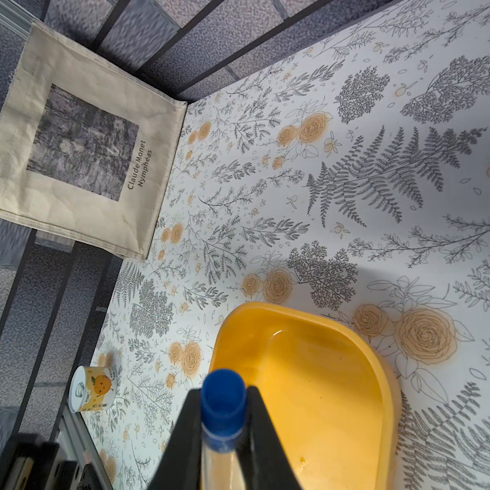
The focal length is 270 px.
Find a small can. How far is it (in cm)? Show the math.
Pixel: (92, 394)
Edge pixels: (69, 388), (116, 389)
Size in pixels = sqrt((116 - 69)^2 + (389 - 388)^2) = 47 px
Real size: about 8.6 cm
Distance = focal length * real size / size in pixels = 270 * 8.6 / 47 = 49.4 cm
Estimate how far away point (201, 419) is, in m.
0.082
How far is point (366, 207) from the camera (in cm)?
27.6
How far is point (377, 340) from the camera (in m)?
0.237
